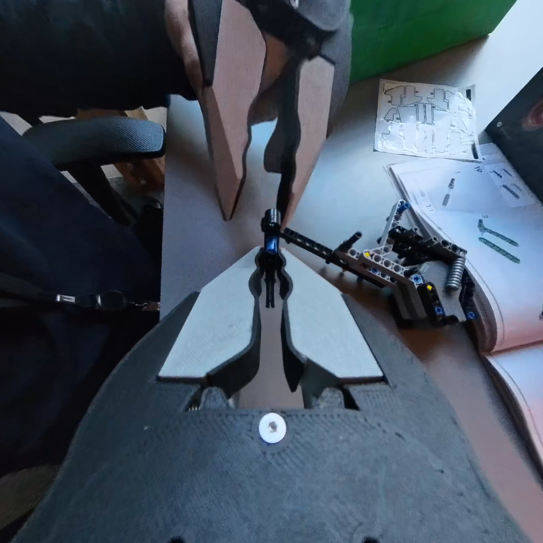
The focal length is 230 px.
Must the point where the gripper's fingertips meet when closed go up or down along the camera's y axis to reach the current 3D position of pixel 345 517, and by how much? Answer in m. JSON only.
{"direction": "down", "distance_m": 0.056}

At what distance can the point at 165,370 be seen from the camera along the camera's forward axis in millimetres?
65

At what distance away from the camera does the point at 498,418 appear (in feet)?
0.55

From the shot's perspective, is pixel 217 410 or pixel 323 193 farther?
pixel 323 193

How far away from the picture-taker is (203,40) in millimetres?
105

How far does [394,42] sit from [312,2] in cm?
20.6

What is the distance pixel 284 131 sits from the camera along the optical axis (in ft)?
0.50

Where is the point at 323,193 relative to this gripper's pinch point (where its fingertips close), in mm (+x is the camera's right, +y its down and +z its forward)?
(54, -66, 81)

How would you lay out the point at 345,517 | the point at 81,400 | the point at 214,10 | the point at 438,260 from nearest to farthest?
the point at 345,517
the point at 214,10
the point at 438,260
the point at 81,400

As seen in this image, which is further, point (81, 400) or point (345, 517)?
point (81, 400)

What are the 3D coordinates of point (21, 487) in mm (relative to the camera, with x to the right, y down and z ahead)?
(-418, 360, 380)

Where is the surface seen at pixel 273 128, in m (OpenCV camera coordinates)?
(0.002, -0.166, 0.264)

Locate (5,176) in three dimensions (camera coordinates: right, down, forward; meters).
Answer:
(-0.234, -0.084, 0.201)

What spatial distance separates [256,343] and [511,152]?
33.5 cm

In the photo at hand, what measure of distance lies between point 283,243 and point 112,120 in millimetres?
387

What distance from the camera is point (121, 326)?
0.28 m

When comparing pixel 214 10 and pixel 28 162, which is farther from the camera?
pixel 28 162

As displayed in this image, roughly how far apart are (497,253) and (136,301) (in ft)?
1.24

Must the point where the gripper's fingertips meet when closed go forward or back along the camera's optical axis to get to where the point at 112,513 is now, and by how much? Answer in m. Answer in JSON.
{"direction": "back", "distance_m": 0.114}

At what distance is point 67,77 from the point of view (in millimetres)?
222

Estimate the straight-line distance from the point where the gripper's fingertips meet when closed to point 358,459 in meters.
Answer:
0.12

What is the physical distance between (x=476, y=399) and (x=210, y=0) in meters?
0.29

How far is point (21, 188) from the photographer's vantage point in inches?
8.35

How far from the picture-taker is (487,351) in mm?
177

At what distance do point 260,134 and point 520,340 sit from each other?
11.88 inches

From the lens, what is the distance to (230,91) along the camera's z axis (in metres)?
0.11

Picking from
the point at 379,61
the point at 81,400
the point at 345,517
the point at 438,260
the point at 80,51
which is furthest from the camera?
the point at 379,61
